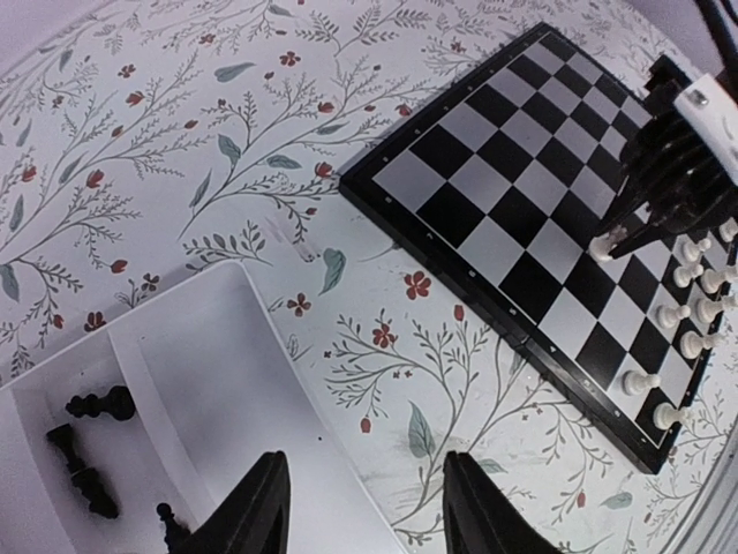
What is the lateral distance, with direction, from the gripper tips to the board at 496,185?
8.1 cm right, more or less.

Which side of the fingers is the white pawn at 637,383 on, and how far over?
Best guess: 16.5 cm right.

